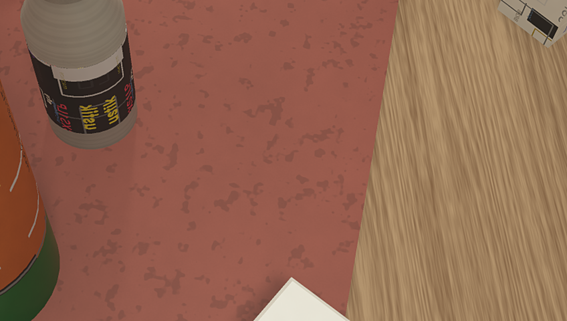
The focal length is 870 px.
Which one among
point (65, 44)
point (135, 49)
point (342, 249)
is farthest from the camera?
point (135, 49)

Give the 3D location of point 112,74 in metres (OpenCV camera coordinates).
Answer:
(-0.081, -0.041, 0.413)

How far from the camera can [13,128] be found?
12.75 inches

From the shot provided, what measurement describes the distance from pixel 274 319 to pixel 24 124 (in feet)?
0.600

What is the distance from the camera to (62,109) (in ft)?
1.401

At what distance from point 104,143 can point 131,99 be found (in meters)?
0.028

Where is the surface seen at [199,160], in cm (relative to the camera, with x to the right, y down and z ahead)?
(-4.4, 0.0, 45.6)

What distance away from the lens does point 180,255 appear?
42.6 cm

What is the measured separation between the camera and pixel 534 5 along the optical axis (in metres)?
0.503

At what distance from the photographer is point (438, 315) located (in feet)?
1.382

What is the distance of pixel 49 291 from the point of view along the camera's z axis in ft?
1.336

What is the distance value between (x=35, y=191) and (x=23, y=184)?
2.1 cm

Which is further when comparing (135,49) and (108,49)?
(135,49)

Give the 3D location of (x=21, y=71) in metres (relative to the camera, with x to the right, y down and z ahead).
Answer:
(-0.144, -0.049, 0.479)

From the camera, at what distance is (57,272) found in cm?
41.5

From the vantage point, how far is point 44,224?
0.381 m

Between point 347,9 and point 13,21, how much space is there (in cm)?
19.4

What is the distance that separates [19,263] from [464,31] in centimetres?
29.4

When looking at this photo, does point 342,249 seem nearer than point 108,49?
No

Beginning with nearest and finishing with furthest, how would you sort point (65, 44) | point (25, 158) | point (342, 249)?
1. point (25, 158)
2. point (65, 44)
3. point (342, 249)

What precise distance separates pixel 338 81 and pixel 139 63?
11.2 centimetres

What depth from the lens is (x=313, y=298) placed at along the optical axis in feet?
1.236
